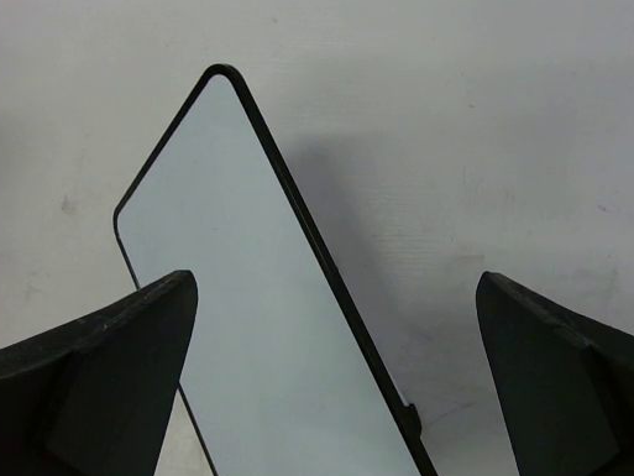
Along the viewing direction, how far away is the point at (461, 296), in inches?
14.4 in
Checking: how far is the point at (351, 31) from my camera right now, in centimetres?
39.3 cm
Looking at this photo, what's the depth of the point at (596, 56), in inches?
13.9 in
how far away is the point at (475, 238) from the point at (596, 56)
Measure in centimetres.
16.6 cm
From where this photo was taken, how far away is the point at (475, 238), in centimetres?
36.5 cm
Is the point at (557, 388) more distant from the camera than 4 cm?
Yes
